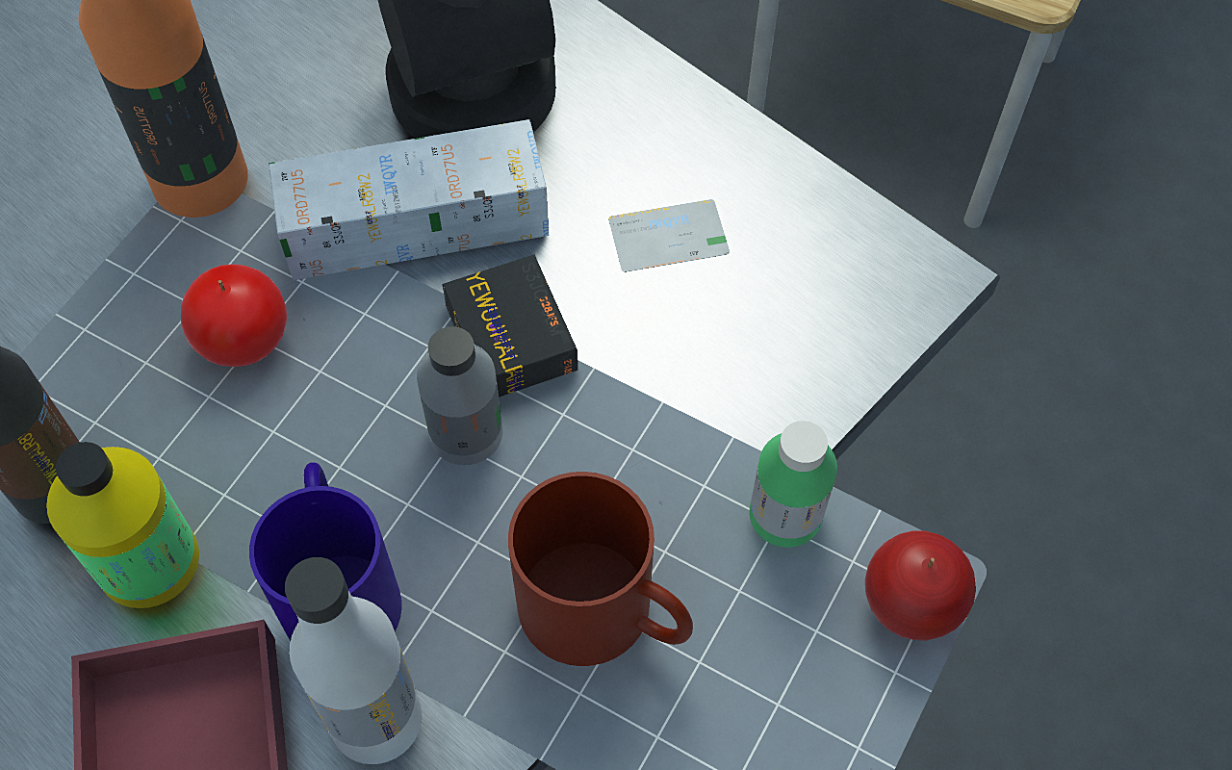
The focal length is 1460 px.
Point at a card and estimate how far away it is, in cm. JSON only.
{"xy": [668, 235], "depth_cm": 114.1}
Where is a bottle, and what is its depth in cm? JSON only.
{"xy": [793, 485], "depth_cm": 94.1}
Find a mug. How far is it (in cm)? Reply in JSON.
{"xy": [587, 561], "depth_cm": 100.1}
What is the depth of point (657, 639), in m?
0.949
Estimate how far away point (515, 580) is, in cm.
91.1
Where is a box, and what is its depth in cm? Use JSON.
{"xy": [409, 199], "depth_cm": 107.9}
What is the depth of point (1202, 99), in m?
2.430
